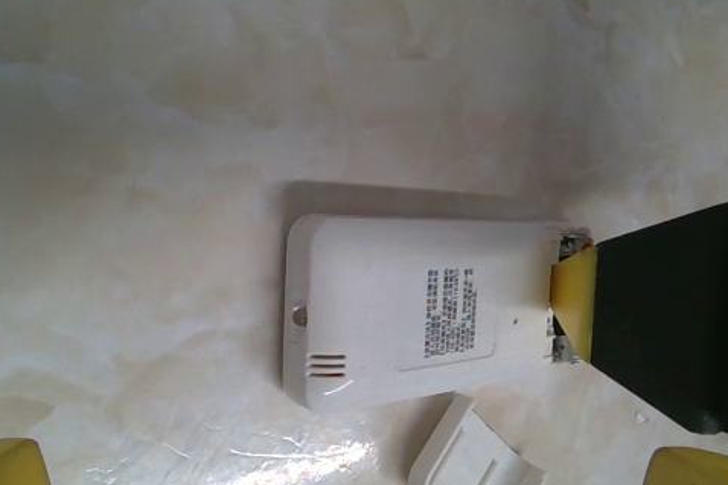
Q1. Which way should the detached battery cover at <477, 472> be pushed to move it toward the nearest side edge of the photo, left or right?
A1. Right

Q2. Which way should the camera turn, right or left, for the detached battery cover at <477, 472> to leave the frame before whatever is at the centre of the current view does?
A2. Left

